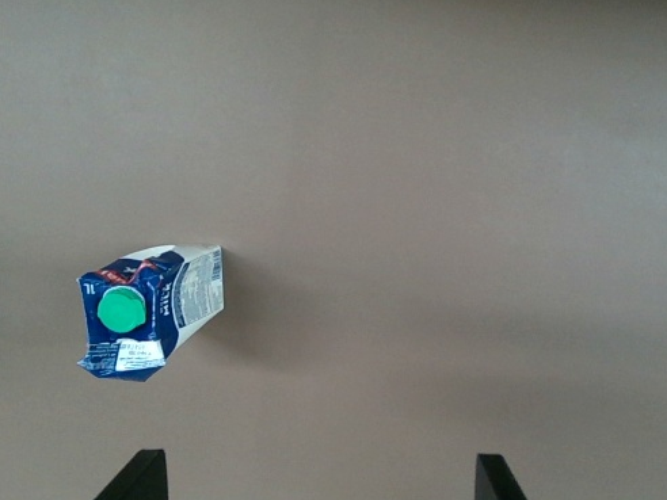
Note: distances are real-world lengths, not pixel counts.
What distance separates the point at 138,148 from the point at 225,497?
41.0 centimetres

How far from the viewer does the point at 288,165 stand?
1.851 ft

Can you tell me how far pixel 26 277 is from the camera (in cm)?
58.4

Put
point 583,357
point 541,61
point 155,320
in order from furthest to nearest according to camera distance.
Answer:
1. point 583,357
2. point 541,61
3. point 155,320

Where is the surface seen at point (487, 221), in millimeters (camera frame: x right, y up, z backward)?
(168, 31, -567)

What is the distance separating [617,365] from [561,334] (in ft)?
0.258

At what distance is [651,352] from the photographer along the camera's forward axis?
58.1 cm

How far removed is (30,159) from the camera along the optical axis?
0.569 m

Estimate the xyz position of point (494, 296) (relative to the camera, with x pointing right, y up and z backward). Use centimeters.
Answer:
(18.0, -5.2, -57.6)

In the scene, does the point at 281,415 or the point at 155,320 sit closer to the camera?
the point at 155,320

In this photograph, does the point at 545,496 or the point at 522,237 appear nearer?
the point at 522,237

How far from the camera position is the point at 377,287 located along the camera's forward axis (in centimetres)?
57.8

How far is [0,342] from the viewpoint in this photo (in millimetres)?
594

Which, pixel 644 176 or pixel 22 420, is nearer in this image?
pixel 644 176

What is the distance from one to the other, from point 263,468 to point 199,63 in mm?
454

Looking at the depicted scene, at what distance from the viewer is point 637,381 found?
1.919 ft

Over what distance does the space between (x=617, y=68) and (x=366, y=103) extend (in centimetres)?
26.8

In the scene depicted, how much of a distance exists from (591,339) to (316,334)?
31.5cm

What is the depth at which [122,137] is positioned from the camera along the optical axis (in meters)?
0.564

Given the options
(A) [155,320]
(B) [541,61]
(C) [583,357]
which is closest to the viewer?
(A) [155,320]

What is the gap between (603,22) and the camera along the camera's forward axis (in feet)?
1.770

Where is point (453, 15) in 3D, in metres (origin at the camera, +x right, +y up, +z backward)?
(0.124, 0.240, -0.542)

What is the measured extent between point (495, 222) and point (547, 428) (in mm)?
253
